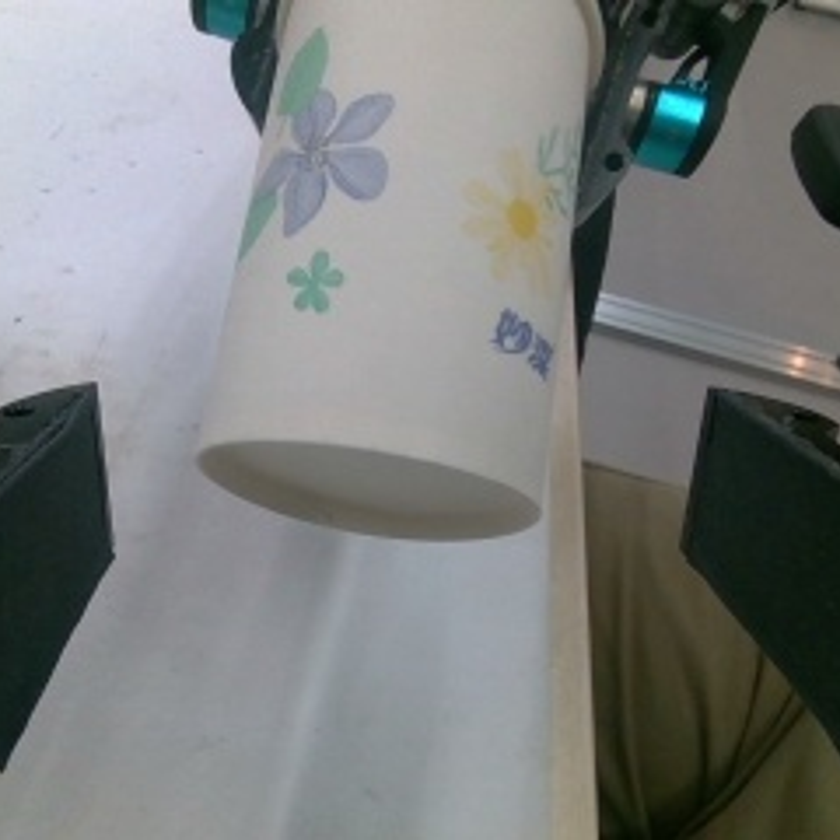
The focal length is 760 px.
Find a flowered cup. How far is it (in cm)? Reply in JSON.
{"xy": [376, 411], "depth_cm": 9.7}
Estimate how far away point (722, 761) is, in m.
0.310
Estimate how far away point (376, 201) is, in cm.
10.4
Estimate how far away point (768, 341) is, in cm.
128.9
